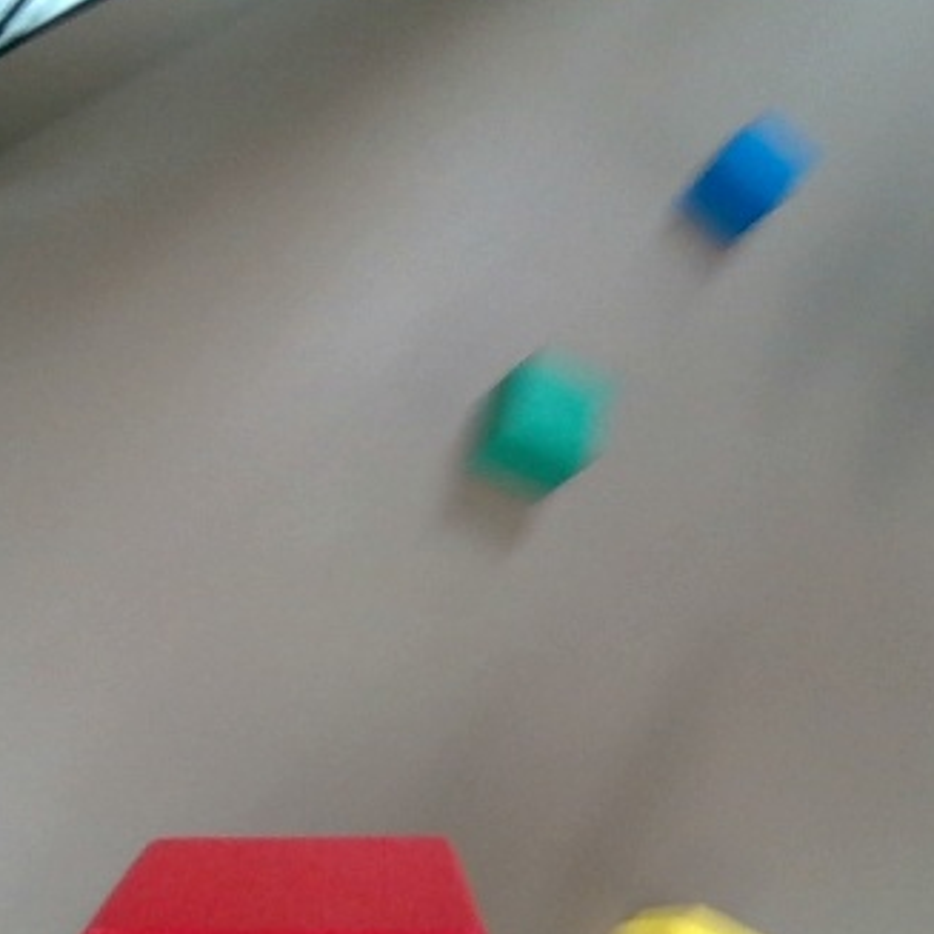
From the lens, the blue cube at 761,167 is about 72cm away.
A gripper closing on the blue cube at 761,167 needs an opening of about 5cm.
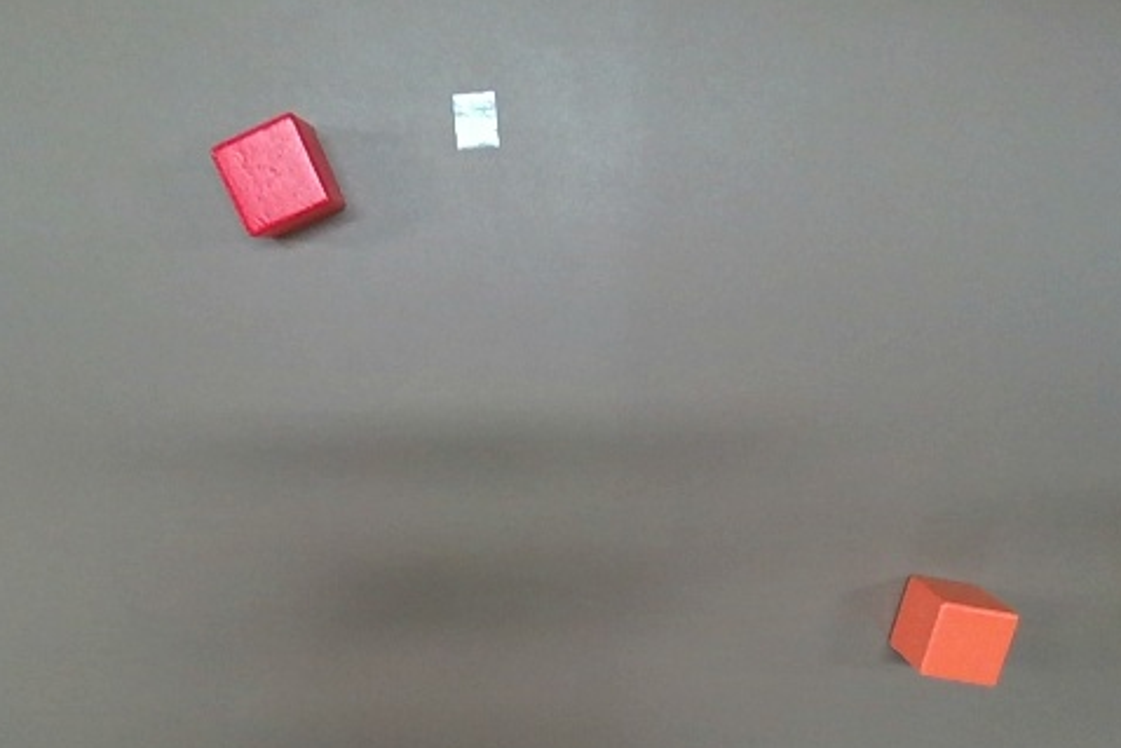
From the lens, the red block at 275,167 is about 48cm away.
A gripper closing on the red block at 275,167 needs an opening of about 5cm.
